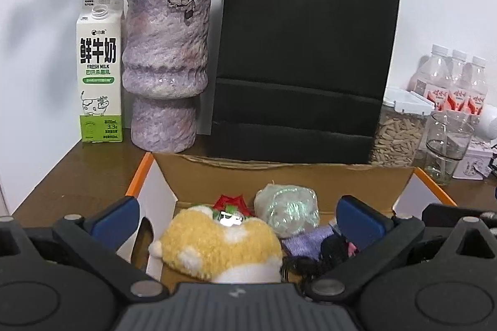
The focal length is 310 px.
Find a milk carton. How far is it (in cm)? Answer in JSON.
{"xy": [99, 23], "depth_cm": 42.1}
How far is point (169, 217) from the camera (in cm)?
31.6
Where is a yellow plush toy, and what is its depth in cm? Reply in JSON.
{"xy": [244, 253], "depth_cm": 22.6}
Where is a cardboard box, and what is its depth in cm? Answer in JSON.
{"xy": [168, 184], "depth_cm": 34.3}
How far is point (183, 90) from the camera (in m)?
0.436
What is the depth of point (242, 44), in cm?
42.3
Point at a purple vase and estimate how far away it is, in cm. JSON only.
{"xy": [166, 53], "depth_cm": 40.9}
